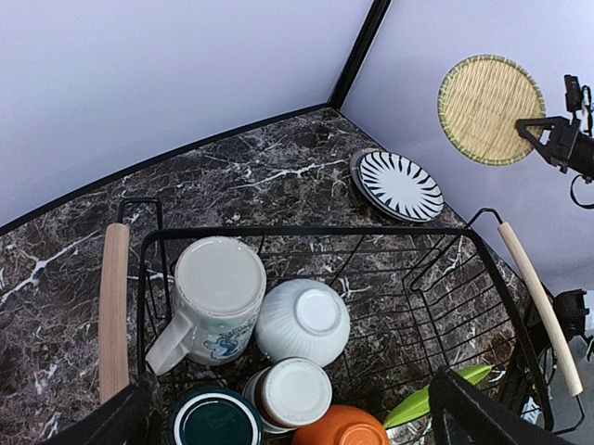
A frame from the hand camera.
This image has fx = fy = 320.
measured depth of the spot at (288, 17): 0.51 metres
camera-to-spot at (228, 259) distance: 0.26 metres
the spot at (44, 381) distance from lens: 0.26 metres
